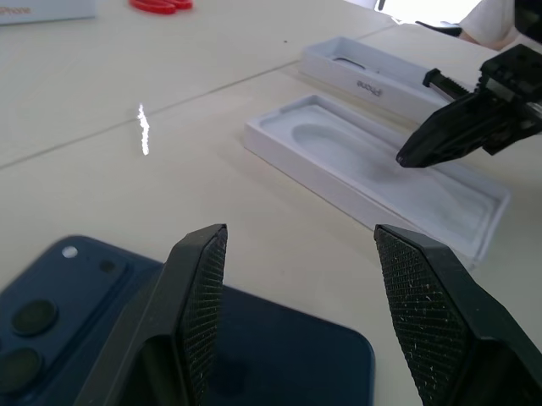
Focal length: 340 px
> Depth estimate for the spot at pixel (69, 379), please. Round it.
5 inches
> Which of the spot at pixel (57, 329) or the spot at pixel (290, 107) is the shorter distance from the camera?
the spot at pixel (57, 329)
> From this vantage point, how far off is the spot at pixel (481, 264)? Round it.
8 inches
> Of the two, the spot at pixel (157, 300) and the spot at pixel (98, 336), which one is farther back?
the spot at pixel (98, 336)
